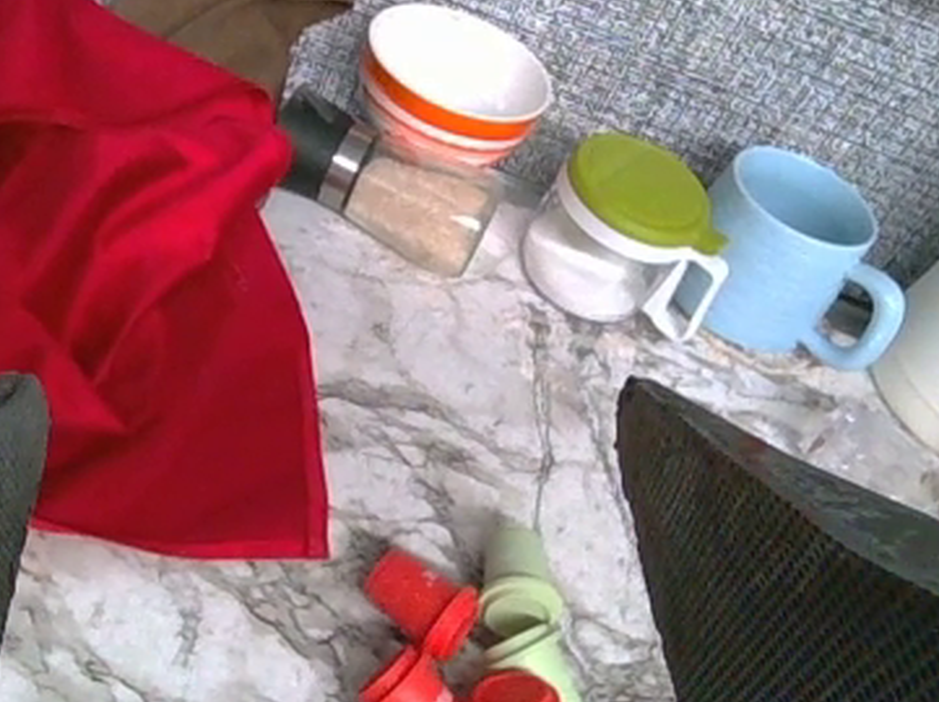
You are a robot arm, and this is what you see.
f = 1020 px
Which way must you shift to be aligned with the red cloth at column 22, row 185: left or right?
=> left
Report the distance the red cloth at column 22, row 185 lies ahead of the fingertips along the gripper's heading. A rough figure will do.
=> About 0.24 meters.
